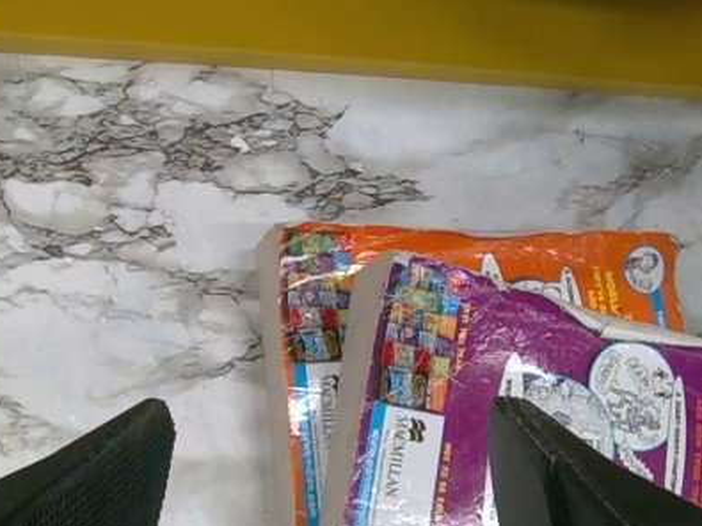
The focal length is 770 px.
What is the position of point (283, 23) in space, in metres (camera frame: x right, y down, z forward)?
(-0.031, -0.110, 0.366)

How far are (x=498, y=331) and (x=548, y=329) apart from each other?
2.2 centimetres

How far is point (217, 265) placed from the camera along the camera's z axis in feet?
1.073

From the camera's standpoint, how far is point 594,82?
0.423m

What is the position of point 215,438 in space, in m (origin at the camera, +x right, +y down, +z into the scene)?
(-0.053, 0.069, 0.302)

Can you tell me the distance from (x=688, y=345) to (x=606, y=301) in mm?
47

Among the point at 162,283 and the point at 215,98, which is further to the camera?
the point at 215,98

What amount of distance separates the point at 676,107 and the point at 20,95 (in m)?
0.348

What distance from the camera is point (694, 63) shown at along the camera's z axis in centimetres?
44.8

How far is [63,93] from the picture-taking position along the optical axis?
333 mm

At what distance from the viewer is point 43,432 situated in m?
0.283

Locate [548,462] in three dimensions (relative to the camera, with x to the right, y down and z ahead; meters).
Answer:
(0.027, 0.028, 0.105)

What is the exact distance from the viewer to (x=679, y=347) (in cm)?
31.6

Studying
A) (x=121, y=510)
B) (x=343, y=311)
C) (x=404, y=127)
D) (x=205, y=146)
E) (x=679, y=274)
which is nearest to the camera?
(x=121, y=510)

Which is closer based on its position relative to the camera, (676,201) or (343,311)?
(343,311)

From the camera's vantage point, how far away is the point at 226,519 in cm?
29.2

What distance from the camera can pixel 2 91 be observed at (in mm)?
325

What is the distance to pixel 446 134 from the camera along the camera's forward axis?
38.9 centimetres

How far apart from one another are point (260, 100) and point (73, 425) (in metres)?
0.167

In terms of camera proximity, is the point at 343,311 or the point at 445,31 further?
the point at 445,31

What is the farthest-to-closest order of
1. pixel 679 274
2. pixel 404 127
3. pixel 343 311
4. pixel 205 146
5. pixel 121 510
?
pixel 679 274
pixel 404 127
pixel 205 146
pixel 343 311
pixel 121 510

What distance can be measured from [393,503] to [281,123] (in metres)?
0.184

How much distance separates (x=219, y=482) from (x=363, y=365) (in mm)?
76
